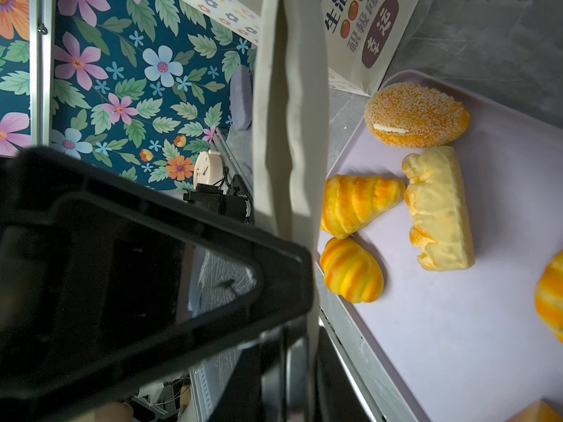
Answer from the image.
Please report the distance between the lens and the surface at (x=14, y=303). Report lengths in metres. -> around 0.058 metres
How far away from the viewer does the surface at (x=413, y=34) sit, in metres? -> around 0.283 metres
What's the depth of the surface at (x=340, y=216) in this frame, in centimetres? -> around 29.9 centimetres
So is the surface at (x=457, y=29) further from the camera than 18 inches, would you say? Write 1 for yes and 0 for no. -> 0
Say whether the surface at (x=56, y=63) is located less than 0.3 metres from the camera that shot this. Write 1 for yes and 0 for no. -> 0
